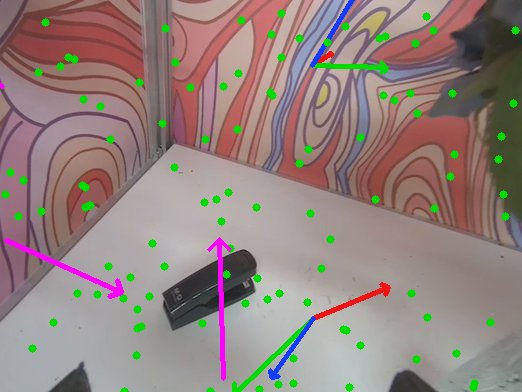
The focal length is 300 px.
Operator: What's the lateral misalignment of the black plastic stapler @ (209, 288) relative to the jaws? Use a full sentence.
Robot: For the fingers to line up with the black plastic stapler @ (209, 288), the hand should shift 2.7 centimeters to the left.
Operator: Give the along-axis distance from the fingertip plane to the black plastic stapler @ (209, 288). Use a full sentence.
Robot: The fingertips would draw level with the black plastic stapler @ (209, 288) after a forward move of 17.6 centimeters.
